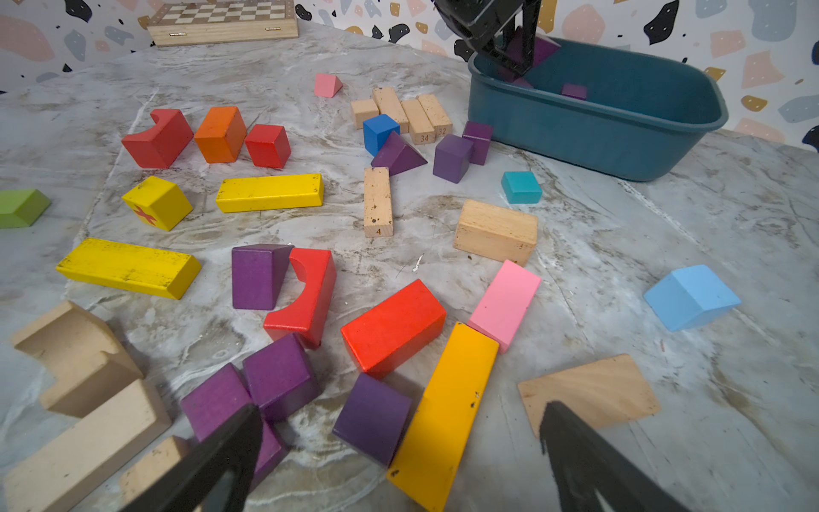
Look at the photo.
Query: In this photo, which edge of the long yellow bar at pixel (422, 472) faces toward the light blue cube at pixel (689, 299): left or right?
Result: Right.
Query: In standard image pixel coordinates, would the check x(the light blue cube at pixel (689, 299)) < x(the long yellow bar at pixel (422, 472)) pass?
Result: No.
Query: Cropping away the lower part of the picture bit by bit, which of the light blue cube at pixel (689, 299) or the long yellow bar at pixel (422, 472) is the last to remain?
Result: The light blue cube.
